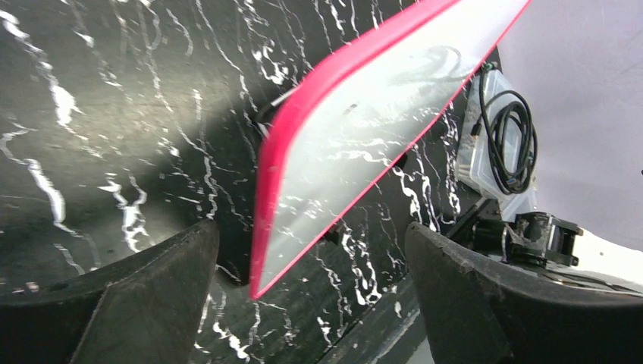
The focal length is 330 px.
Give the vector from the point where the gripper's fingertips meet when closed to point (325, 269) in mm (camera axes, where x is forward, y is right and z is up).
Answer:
(244, 14, -83)

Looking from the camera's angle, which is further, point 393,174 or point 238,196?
point 393,174

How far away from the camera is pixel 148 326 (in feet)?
0.278

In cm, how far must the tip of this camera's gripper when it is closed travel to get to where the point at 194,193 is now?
18.4

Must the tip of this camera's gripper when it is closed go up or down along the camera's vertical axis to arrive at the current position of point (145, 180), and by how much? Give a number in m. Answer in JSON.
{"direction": "up", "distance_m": 0.022}

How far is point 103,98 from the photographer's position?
25.5cm

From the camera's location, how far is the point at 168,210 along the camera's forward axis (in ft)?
0.936

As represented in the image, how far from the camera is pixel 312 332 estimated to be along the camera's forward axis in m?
0.383

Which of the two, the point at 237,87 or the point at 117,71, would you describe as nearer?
the point at 117,71

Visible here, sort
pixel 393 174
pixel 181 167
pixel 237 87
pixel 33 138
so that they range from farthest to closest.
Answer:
pixel 393 174, pixel 237 87, pixel 181 167, pixel 33 138

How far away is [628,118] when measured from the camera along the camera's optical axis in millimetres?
583

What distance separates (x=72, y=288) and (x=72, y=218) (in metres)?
0.213

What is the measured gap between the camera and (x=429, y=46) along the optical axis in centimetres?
22.7

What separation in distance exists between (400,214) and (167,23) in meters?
0.367

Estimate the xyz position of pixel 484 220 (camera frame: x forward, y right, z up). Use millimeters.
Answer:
(583, 303, -63)

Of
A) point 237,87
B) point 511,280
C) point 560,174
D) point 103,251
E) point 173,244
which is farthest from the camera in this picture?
point 560,174

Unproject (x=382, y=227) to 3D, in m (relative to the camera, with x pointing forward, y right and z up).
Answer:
(0.453, 0.092, -0.058)

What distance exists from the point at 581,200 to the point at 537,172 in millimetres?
102

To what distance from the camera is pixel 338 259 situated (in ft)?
1.330

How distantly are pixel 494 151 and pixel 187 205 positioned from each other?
473 mm

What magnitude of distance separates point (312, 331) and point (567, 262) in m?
0.381

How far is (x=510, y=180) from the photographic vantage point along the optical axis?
522 mm

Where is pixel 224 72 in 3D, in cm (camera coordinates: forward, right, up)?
(31.4, -8.8, 10.8)

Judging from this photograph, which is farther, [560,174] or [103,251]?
[560,174]

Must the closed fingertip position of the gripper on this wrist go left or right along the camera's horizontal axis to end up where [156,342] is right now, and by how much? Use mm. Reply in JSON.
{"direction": "left", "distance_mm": 41}

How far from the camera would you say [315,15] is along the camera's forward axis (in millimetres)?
379

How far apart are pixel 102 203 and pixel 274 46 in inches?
8.80
